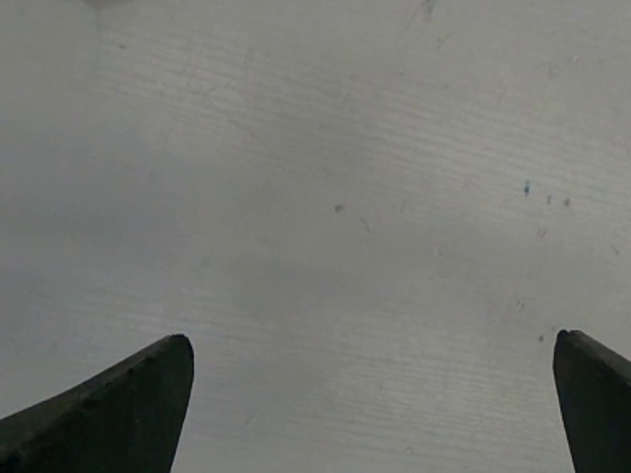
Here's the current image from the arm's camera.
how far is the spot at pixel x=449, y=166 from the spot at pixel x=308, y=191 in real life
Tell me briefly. The 3D distance between the spot at pixel x=308, y=191 and the spot at pixel x=449, y=166 comes to 2.3in.
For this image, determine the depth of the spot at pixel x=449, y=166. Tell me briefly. The distance from the camera to the spot at pixel x=449, y=166 is 10.0in.
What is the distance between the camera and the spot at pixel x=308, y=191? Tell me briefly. The depth of the spot at pixel x=308, y=191 is 10.0in.
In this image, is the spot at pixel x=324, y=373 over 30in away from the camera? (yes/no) No
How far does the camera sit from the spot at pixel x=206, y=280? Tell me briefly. The camera sees the spot at pixel x=206, y=280 at a depth of 10.1in.
